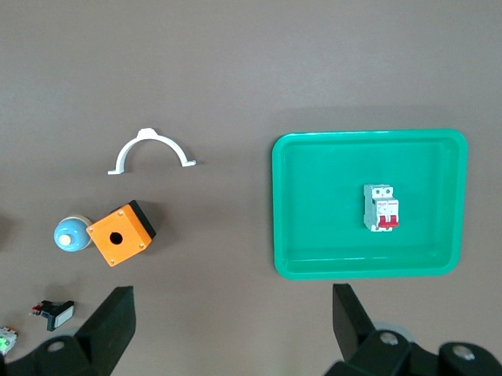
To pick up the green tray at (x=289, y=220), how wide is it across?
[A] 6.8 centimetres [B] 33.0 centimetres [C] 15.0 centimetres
[B] 33.0 centimetres
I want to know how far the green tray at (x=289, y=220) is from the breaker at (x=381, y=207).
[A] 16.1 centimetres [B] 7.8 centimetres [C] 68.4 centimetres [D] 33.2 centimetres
[A] 16.1 centimetres
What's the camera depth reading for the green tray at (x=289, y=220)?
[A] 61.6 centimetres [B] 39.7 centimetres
[A] 61.6 centimetres
